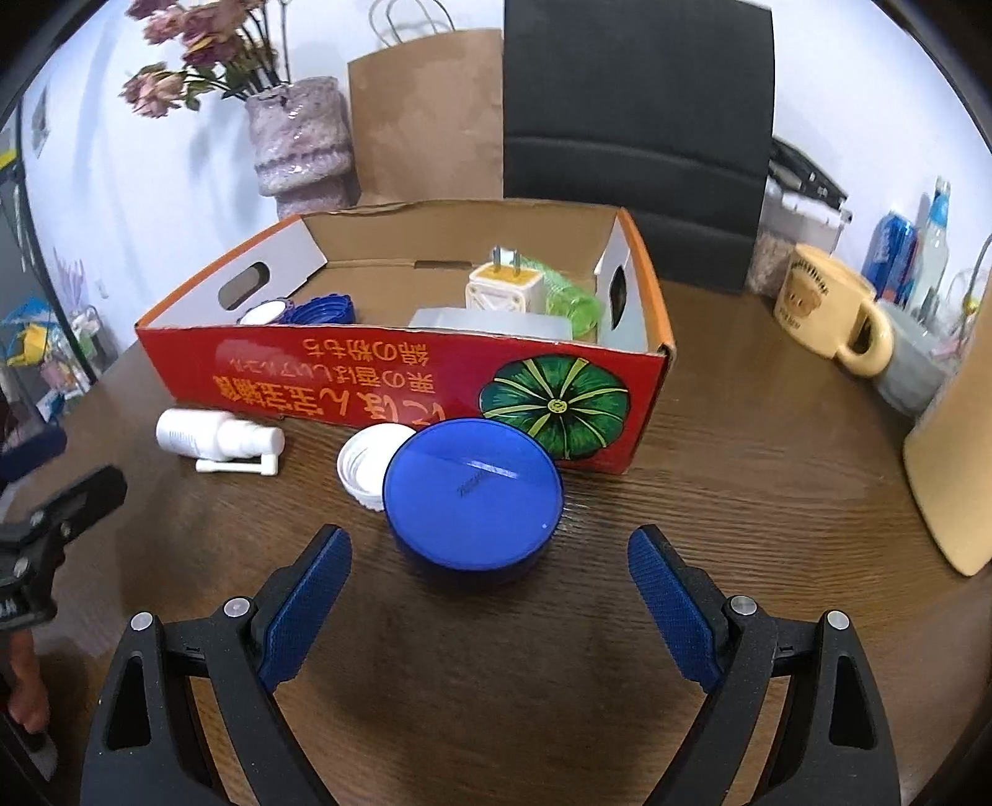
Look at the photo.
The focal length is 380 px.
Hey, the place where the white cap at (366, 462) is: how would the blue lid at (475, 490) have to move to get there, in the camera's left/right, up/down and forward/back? left: 4.9 centimetres; up: 0.6 centimetres; forward: 2.7 centimetres
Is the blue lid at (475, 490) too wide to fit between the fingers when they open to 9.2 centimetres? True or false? false
